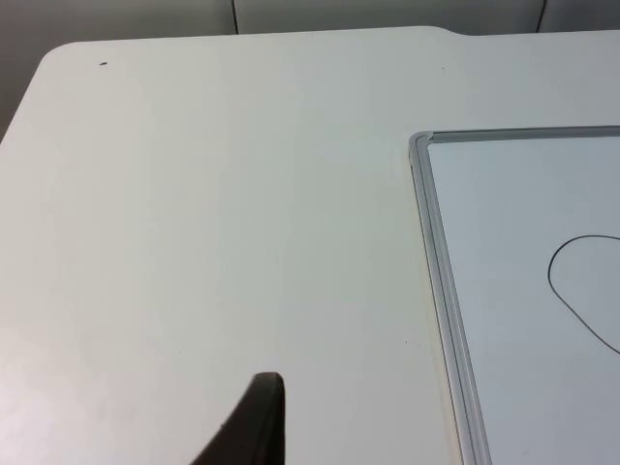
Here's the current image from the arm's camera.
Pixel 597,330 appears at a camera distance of 17.1 inches.
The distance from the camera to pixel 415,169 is 22.2 inches.
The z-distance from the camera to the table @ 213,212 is 21.3 inches.
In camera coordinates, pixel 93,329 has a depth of 18.1 inches.
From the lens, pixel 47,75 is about 27.8 inches away.
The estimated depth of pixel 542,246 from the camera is 19.3 inches.
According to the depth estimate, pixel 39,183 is 22.7 inches from the camera.
